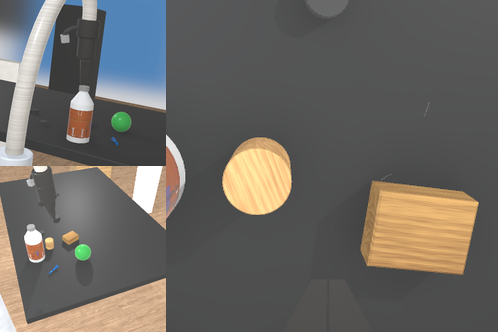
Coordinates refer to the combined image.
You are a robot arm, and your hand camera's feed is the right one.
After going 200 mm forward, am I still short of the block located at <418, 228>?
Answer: no
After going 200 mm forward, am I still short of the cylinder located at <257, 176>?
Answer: no
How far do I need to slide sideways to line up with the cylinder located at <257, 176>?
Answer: left 3.7 cm
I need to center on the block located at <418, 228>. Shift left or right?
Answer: right
